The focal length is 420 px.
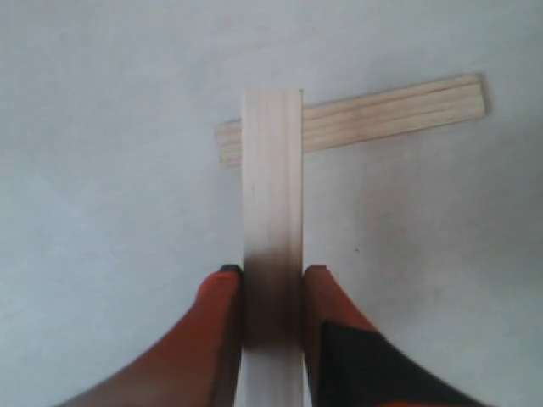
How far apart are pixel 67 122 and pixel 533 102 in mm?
205

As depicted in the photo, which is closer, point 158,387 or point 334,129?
point 158,387

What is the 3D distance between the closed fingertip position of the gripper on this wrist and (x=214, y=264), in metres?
0.070

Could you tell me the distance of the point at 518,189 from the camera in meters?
0.185

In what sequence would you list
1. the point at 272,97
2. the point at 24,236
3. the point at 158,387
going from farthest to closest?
the point at 24,236, the point at 272,97, the point at 158,387

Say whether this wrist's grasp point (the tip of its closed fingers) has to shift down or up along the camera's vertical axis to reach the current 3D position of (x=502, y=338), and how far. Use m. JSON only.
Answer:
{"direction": "down", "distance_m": 0.036}

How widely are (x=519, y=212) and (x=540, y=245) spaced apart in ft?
0.056

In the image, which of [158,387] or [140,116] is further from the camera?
[140,116]

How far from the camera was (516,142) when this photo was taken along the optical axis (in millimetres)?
185

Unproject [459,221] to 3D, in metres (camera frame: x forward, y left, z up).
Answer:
(0.186, -0.084, -0.016)

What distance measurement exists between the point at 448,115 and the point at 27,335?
0.675ft

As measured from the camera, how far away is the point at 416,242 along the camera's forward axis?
18.6 cm

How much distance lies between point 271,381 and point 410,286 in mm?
102

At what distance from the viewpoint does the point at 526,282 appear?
7.30 inches

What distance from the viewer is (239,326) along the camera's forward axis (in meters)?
0.083

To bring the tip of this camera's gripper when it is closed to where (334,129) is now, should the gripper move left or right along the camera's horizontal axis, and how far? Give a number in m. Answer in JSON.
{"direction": "right", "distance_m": 0.027}

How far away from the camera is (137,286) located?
0.603ft

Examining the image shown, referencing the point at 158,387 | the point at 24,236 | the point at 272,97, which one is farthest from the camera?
the point at 24,236

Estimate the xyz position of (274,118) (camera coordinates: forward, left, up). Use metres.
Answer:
(0.106, -0.001, 0.017)

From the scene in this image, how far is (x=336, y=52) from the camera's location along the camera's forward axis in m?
0.188

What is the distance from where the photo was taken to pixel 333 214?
0.611 ft

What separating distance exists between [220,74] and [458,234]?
127 millimetres

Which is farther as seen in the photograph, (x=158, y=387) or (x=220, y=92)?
(x=220, y=92)

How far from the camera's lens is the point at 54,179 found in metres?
0.184

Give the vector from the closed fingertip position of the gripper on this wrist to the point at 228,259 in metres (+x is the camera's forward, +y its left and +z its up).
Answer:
(0.065, 0.020, -0.002)

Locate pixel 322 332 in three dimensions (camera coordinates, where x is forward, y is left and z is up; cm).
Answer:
(8.1, -1.0, -2.9)

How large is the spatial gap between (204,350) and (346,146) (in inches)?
5.19
